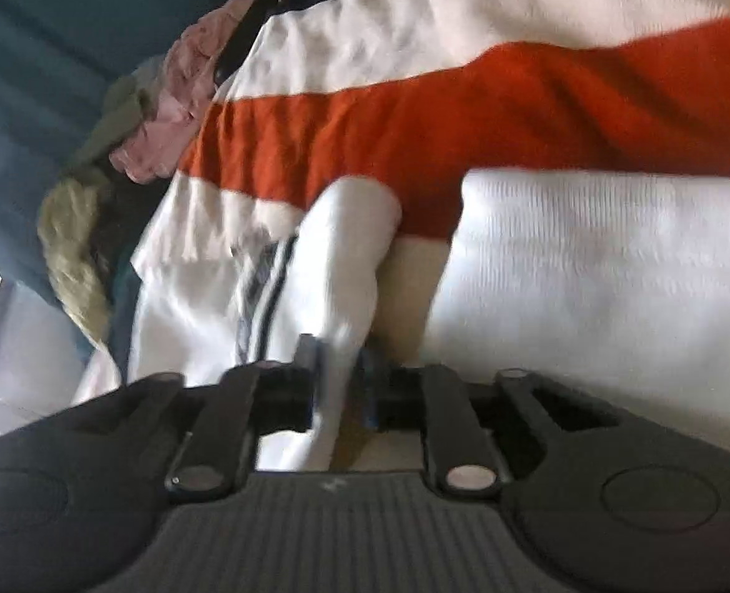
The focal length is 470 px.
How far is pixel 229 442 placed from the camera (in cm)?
6.8

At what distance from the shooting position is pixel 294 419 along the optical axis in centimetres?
9.7

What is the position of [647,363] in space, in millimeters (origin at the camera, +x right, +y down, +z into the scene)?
(70, 19, 99)

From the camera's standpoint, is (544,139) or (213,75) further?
(213,75)

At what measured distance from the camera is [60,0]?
43.59 inches

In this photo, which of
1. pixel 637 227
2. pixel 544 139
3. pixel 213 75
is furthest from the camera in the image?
pixel 213 75

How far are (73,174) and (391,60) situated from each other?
4.182 feet

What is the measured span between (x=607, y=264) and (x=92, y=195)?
1303 millimetres

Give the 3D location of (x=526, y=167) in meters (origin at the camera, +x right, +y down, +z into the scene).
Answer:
(0.057, -0.044, 0.152)

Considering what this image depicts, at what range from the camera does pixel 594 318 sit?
0.11 meters

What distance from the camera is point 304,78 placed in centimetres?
34.2

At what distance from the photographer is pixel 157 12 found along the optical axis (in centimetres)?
132.2

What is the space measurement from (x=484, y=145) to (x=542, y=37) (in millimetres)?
56

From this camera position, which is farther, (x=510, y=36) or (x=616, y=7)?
(x=510, y=36)

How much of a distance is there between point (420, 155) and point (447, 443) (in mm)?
161

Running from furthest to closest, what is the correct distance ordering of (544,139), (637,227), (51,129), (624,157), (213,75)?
(51,129) → (213,75) → (544,139) → (624,157) → (637,227)

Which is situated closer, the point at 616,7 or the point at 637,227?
the point at 637,227

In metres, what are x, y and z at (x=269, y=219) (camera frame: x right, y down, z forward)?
(-0.064, -0.051, 0.302)

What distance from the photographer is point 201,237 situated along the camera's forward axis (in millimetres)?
374

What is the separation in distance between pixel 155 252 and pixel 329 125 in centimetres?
25.4

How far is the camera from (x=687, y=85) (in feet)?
0.35

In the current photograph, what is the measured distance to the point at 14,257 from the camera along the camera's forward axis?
1164 mm

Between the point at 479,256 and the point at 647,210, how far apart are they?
2.00 inches
